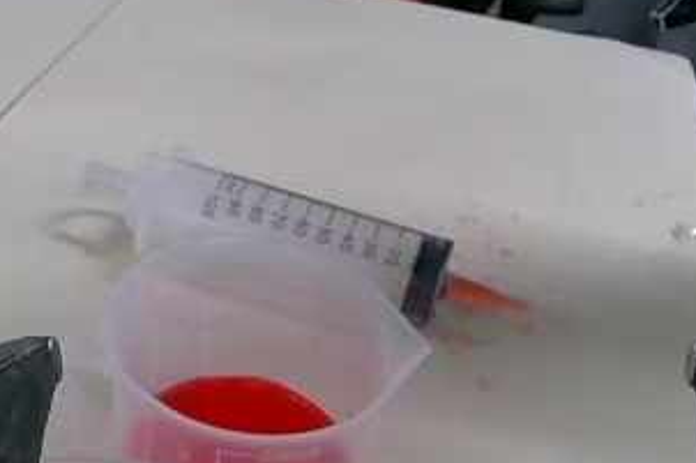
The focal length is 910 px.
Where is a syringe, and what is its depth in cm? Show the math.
Pixel: (178, 196)
Edges: (86, 185), (503, 294)
Size in pixels = √((503 − 86)² + (294 − 185)²) = 431 px
Physical size ≈ 18.7 cm
Depth = focal length × physical size / size in pixels = 910 × 18.7 / 431 = 39.5 cm
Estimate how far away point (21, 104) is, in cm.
44.7
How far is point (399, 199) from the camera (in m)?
0.432
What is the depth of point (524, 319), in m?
0.373
